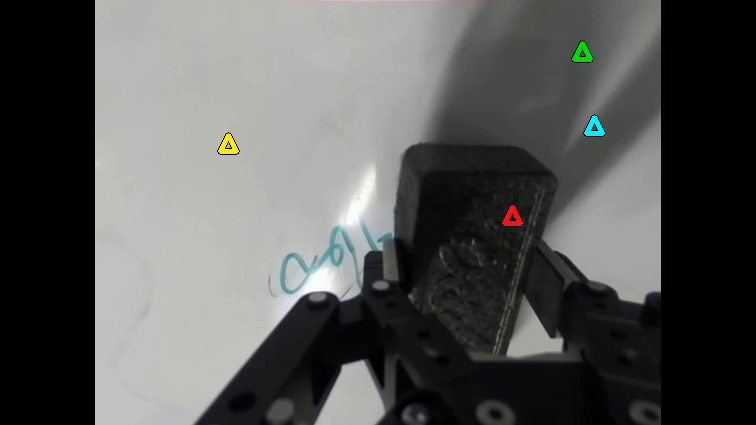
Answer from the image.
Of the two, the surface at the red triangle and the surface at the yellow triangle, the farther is the surface at the yellow triangle.
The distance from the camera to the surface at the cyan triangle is 178 mm.
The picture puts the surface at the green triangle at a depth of 166 mm.
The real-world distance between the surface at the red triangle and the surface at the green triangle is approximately 81 mm.
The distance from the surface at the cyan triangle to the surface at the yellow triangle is 167 mm.
